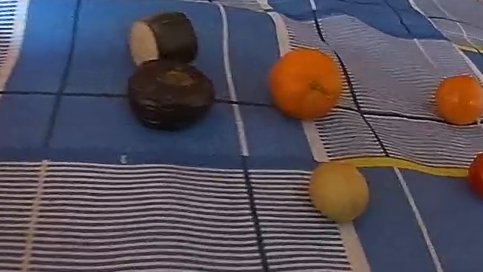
The estimated width of the orange near (306,81) is 0.039 m.
The camera sees the orange near (306,81) at a depth of 0.226 m.
